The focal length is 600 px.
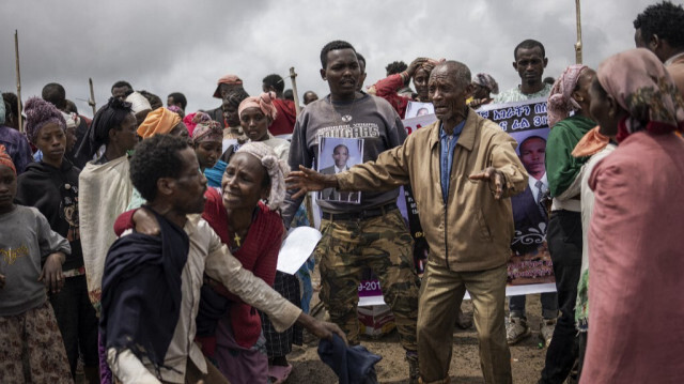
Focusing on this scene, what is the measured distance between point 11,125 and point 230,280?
4.82 metres

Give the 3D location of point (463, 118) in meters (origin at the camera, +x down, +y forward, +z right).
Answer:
(-0.51, 4.13, 0.84)

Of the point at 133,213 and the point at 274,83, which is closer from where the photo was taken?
the point at 133,213

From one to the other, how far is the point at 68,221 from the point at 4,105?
2.16m

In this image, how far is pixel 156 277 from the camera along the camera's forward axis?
251cm

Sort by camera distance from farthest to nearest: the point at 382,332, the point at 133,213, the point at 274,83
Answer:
the point at 274,83
the point at 382,332
the point at 133,213

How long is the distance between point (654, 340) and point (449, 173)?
1925mm

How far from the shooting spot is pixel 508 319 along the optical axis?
5.90 metres

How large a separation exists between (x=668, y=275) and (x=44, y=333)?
151 inches

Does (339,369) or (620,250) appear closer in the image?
(620,250)

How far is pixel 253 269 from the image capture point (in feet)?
11.3

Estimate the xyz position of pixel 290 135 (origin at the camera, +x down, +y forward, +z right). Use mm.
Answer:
(-657, 6938, -601)

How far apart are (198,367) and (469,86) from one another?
101 inches

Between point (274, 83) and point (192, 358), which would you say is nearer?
point (192, 358)

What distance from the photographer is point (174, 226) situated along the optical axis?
2.66 meters

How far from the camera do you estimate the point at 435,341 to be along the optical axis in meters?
4.13

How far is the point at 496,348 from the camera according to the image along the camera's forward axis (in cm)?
386

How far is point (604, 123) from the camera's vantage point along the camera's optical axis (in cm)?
252

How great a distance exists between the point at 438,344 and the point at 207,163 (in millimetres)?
2284

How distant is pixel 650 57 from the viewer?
7.61 feet

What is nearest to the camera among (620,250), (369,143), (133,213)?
(620,250)

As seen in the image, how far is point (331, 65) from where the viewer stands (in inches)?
194

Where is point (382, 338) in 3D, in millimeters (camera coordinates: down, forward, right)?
(1490, 6090, 408)
